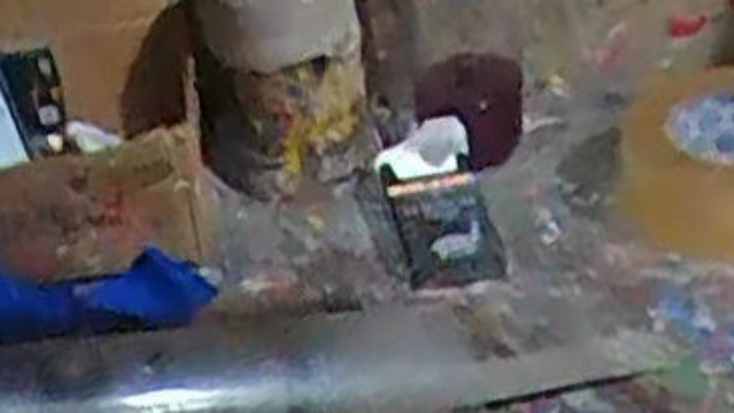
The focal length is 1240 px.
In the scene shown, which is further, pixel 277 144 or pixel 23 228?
pixel 277 144

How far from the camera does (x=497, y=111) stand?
74.9 cm

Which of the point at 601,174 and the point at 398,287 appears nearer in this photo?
the point at 398,287

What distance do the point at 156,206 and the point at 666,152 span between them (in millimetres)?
279

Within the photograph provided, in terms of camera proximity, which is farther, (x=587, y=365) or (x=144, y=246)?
(x=144, y=246)

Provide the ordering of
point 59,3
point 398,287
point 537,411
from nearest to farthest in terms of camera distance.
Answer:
1. point 537,411
2. point 398,287
3. point 59,3

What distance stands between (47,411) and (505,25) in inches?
15.69

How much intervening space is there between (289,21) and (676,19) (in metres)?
0.273

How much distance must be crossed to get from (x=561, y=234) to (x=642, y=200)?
60mm

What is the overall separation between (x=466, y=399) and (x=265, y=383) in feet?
0.334

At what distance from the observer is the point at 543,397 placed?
0.607 meters

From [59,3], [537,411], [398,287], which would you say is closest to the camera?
[537,411]

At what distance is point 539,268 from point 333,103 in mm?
154

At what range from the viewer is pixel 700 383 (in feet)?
2.008

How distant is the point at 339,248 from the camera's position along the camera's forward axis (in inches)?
28.41

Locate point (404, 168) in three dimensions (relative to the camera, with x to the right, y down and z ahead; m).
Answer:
(0.021, -0.022, 0.735)

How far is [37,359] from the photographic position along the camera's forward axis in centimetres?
55.9

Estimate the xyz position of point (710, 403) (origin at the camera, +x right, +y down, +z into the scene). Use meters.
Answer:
(0.161, 0.093, 0.600)

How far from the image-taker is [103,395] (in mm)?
540

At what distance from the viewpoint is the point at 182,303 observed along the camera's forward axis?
72.4cm

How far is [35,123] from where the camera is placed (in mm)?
777

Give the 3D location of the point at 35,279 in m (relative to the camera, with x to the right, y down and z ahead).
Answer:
(-0.184, 0.040, 0.678)

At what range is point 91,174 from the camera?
65.4cm
